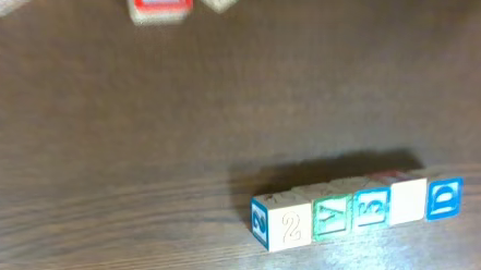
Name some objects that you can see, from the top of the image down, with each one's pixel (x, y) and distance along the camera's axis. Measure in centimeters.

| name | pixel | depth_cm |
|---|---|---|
| wooden alphabet block | [408, 191] | 24.2 |
| wooden alphabet block | [444, 195] | 25.1 |
| wooden alphabet block | [280, 221] | 22.4 |

